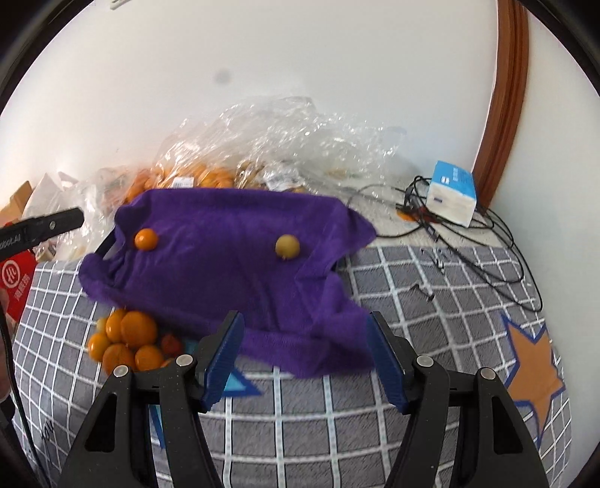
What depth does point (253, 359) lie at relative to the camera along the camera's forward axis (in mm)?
188

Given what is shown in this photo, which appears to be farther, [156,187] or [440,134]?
[440,134]

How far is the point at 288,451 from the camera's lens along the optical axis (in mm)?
132

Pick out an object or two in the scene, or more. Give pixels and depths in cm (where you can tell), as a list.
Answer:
- blue-and-white box (451, 193): 30.9 cm
- purple cloth (233, 255): 26.8 cm
- red package (17, 280)

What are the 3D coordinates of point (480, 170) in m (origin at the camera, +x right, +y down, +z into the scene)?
(0.411, -0.197, 0.398)

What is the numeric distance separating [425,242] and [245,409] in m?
0.303

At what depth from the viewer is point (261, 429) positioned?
145 mm

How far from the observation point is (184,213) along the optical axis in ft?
1.067

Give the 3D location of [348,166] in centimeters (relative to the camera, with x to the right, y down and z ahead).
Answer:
(7.5, -15.1, 37.0)

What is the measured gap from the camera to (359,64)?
298 mm

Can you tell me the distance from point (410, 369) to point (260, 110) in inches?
16.75

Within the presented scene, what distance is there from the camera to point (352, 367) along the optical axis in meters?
0.179

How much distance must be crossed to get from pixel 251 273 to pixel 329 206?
0.131 meters

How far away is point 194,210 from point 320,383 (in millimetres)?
297

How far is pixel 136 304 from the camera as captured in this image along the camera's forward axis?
181mm

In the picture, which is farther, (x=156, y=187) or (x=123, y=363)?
(x=156, y=187)

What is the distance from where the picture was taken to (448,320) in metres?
0.208

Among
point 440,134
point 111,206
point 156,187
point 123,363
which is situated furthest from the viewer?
point 440,134
